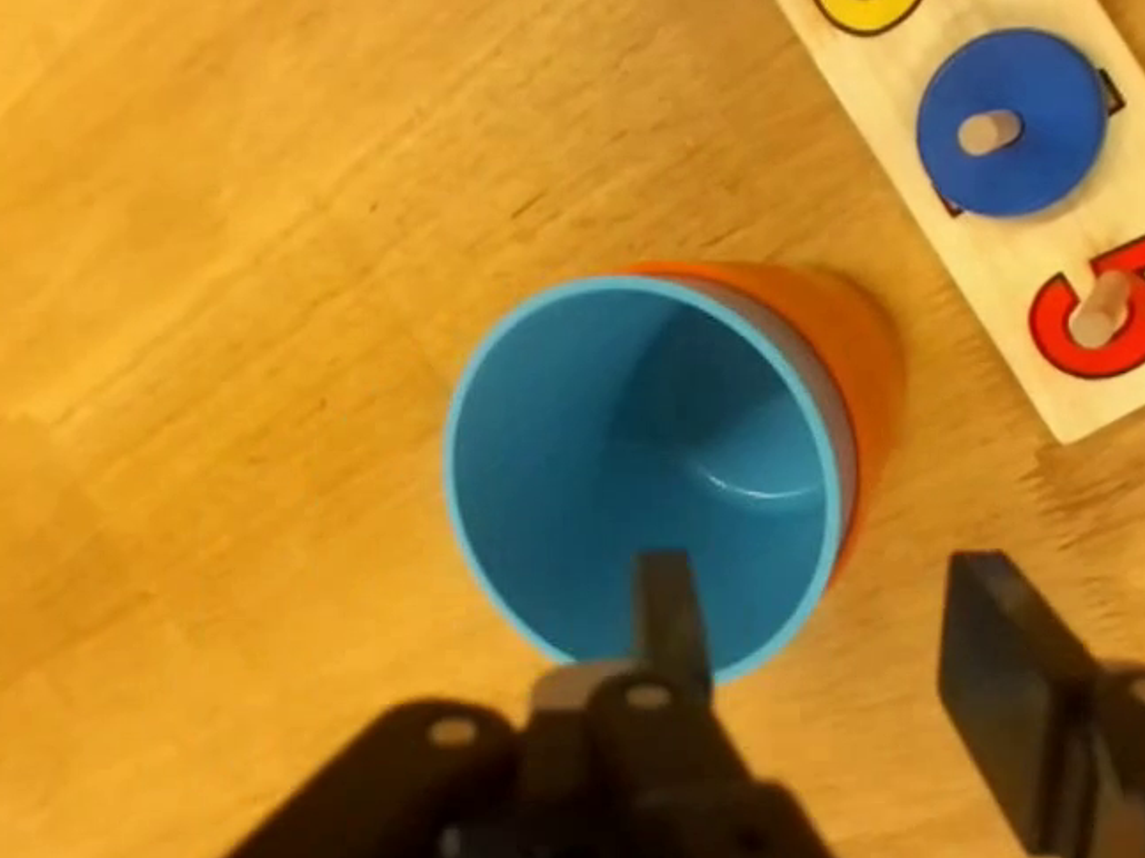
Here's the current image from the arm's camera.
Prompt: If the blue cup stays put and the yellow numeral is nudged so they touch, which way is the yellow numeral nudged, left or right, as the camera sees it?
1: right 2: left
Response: 2

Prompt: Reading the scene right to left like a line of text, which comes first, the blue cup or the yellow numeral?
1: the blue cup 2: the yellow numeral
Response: 2

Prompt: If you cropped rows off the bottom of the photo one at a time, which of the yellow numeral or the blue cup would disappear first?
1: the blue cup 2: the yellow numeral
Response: 1

